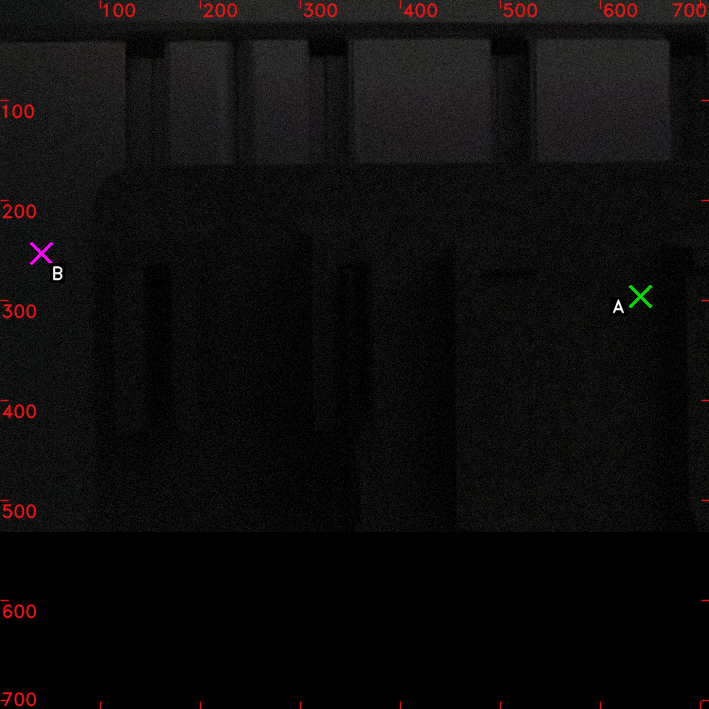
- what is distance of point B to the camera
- About 18.4 cm
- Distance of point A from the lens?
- About 19.2 cm
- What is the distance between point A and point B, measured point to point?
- About 12.7 cm
